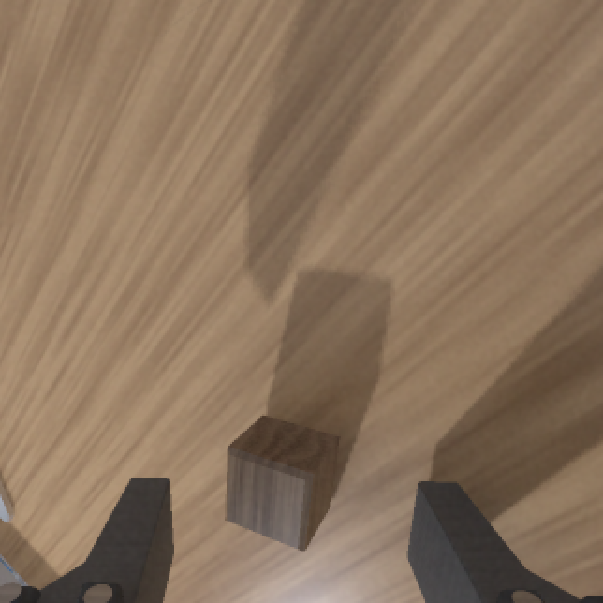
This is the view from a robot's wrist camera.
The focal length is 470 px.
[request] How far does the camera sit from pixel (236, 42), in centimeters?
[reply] 11 cm
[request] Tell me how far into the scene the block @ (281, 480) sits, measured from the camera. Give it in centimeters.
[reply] 11 cm
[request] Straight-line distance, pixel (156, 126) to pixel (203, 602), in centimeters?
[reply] 16 cm
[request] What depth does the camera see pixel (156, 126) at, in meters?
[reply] 0.13 m
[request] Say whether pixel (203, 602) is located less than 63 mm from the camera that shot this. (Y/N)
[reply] N
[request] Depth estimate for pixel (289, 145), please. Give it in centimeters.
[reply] 11 cm
